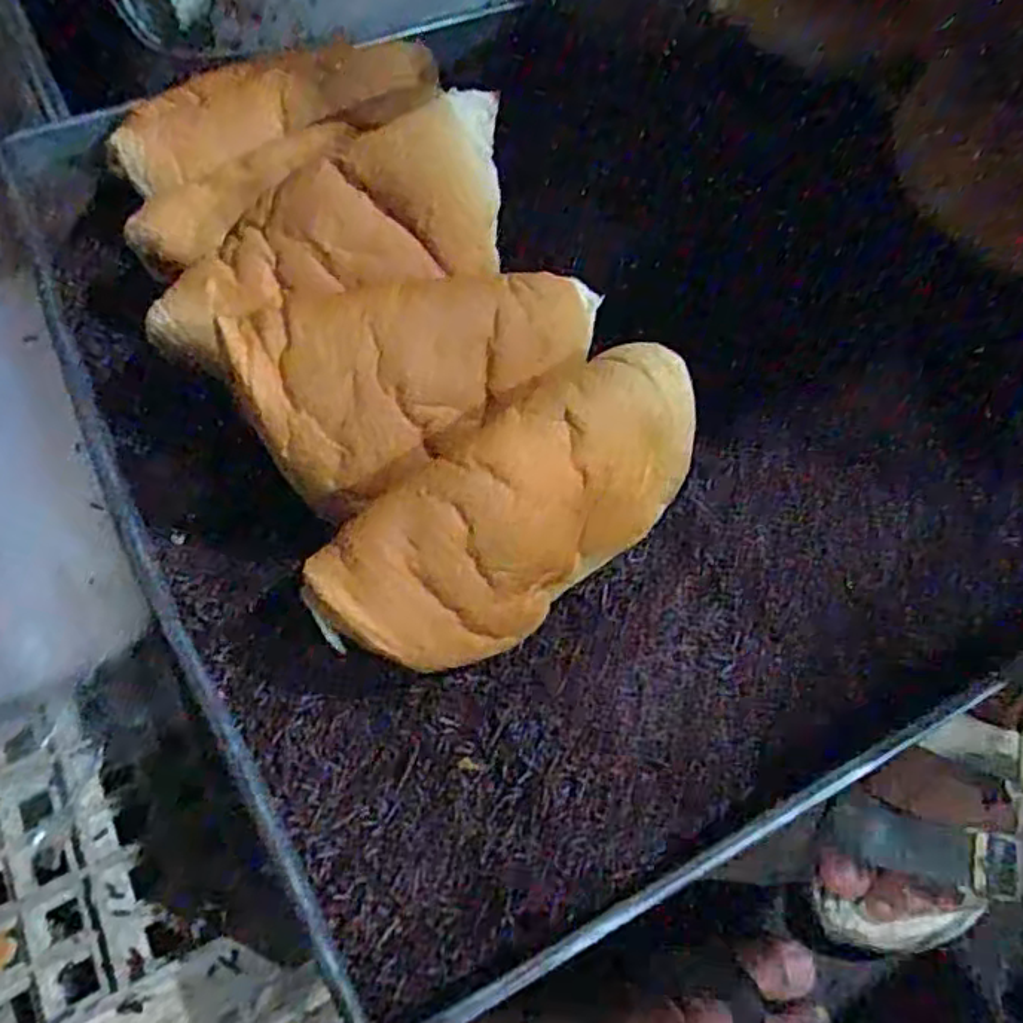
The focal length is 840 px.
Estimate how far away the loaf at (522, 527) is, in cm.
29.3
